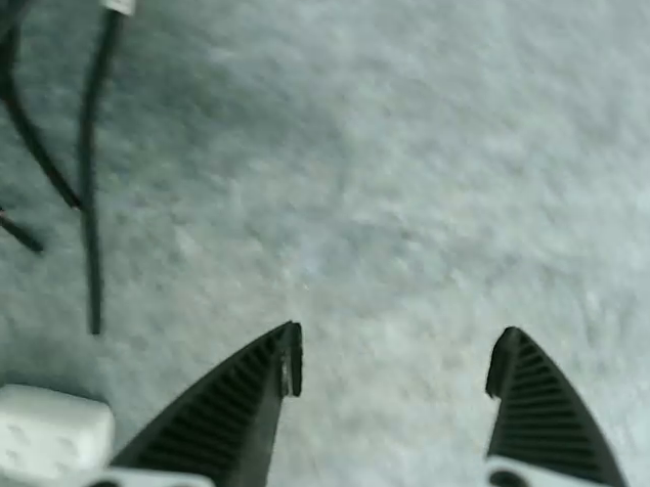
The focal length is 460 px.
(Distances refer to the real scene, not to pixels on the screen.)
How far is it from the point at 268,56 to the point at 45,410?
0.173 meters

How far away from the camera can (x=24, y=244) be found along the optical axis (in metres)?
0.197

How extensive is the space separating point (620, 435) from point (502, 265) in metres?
0.101

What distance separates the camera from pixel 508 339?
0.359ft

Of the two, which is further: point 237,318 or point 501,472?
point 237,318

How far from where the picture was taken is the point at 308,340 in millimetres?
204

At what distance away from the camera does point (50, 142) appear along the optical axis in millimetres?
193

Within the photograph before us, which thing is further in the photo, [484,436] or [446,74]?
[484,436]

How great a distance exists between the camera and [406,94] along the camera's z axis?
0.610 feet

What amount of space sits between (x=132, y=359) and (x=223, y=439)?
14.0 cm

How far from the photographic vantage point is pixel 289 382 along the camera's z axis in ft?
0.373

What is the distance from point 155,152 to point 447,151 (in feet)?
0.395

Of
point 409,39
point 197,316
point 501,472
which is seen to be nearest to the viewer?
point 501,472

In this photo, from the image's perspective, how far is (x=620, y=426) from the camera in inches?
8.20

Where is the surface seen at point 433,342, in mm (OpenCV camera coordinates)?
(48, 44, 202)

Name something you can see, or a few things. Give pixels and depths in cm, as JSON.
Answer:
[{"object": "white block", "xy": [49, 433], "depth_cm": 19.4}]

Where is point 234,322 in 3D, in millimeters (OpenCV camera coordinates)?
(-39, 35, 203)

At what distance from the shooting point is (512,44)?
0.183 m
